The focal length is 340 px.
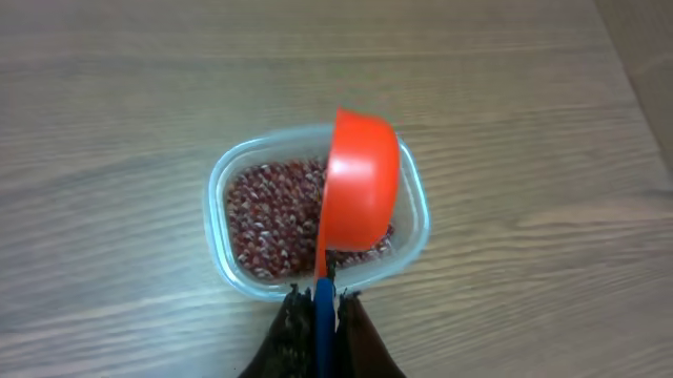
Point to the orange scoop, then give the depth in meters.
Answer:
(358,180), 0.122 meters

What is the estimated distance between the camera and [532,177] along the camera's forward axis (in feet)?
1.251

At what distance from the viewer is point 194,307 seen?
0.895 ft

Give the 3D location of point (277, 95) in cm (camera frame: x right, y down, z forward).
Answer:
(-5.6, -9.1, 33.4)

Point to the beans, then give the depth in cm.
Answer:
(272,214), 25.6 cm

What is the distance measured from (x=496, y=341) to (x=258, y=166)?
27.8 centimetres

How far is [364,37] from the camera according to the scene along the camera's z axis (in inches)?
14.77

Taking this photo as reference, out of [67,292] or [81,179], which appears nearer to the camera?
[67,292]

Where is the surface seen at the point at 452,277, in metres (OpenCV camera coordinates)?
(0.115, 0.088, 0.331)

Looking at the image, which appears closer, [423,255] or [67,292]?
[67,292]

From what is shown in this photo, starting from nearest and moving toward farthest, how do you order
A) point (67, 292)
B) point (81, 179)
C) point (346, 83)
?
point (67, 292) → point (81, 179) → point (346, 83)

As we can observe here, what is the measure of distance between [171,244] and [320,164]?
0.456 feet

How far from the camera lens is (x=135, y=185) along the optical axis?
0.284 m

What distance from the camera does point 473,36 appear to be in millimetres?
413

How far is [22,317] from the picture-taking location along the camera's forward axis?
0.246 metres

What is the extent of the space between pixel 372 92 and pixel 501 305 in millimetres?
251

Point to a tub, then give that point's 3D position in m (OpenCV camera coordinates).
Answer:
(216, 227), at (-0.077, 0.026, 0.222)

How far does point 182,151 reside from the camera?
0.300m

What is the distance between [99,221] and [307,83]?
222 mm

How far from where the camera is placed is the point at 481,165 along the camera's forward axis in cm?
36.9
